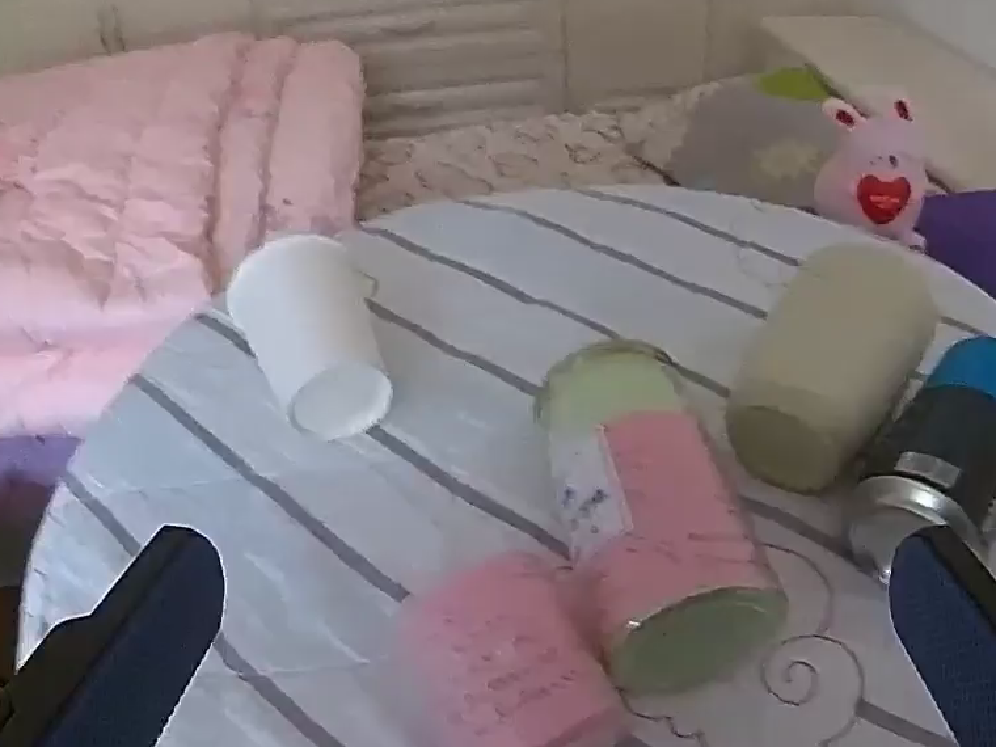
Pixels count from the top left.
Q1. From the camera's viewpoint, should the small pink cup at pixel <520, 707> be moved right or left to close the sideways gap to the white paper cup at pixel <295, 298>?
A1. left

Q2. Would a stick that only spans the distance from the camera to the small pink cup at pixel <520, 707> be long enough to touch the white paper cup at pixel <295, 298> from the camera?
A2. no

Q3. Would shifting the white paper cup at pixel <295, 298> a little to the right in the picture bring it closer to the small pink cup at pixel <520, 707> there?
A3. yes

